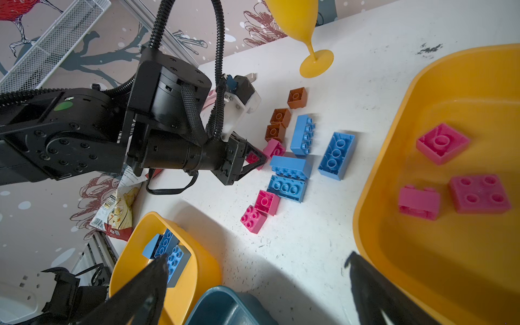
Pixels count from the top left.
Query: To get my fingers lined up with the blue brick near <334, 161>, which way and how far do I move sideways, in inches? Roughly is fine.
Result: Right 5 in.
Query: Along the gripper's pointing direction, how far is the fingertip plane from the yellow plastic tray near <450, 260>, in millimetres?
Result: 55 mm.
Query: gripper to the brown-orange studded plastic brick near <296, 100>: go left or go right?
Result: Right.
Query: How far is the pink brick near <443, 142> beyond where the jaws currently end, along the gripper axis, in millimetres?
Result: 133 mm.
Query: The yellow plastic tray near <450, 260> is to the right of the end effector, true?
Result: Yes.
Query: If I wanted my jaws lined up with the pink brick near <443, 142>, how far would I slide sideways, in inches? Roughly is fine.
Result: Right 9 in.
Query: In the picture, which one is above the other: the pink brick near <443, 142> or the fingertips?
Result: The pink brick near <443, 142>.
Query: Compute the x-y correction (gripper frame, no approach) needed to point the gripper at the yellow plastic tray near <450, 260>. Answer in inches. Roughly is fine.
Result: Right 8 in, down 3 in.
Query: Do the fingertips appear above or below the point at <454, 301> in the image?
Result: Above.
